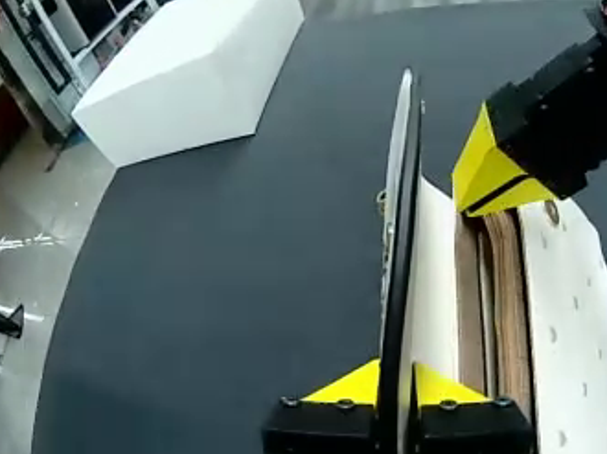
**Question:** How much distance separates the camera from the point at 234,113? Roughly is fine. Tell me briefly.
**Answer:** 533mm from the camera.

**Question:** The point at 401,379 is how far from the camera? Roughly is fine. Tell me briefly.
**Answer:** Depth: 98mm.

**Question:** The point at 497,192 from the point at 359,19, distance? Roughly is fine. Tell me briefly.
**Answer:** Straight line: 665mm.

